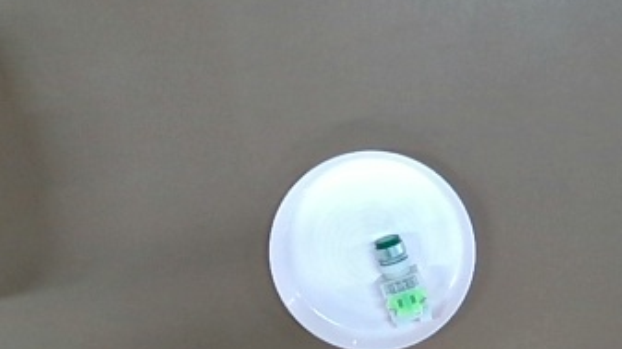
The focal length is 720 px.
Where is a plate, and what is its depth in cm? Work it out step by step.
Location: (358, 198)
Edges: (270, 252), (475, 252)
Size in the image = 475 - 270 = 205 px
Real size ≈ 18.4 cm
Depth = focal length * real size / size in the image = 720 * 18.4 / 205 = 64.6 cm
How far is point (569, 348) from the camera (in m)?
0.665
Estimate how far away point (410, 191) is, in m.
0.639
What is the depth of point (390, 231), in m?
0.647
